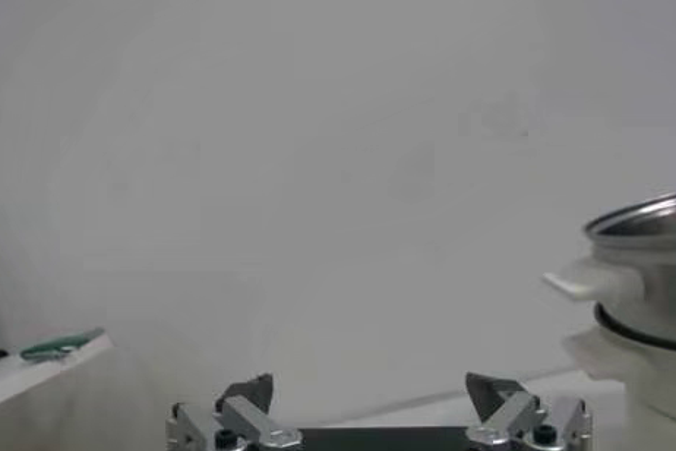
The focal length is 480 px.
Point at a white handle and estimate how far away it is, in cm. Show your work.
Position in the image: (590, 280)
Endpoints: (545, 274), (642, 288)
Apparent span = √((642 − 545)² + (288 − 274)²) = 98 px
Real span ≈ 7.2 cm
Depth = focal length × real span ÷ apparent span = 480 × 7.2 ÷ 98 = 35.3 cm
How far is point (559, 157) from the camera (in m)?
0.625
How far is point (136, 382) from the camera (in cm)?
70.6
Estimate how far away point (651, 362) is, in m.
0.319
